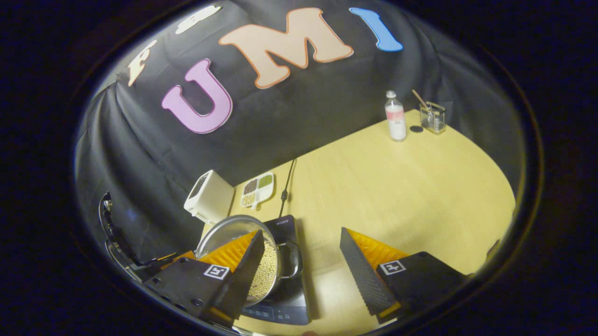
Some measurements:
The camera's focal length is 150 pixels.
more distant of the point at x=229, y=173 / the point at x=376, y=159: The point at x=229, y=173
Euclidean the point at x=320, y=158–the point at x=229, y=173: 17 inches
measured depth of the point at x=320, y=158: 22 inches
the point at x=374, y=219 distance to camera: 12 inches
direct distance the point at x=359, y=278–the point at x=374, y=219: 10 inches
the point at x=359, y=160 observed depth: 18 inches
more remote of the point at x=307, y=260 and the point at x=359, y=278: The point at x=307, y=260
